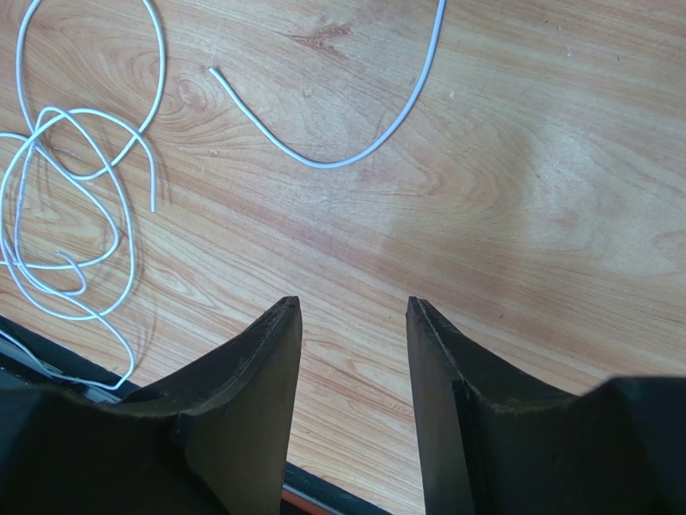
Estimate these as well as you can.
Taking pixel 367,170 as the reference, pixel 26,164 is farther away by 44 millimetres.
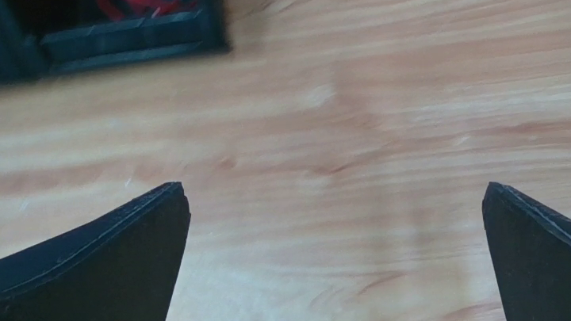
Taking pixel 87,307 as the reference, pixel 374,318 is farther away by 175 millimetres.
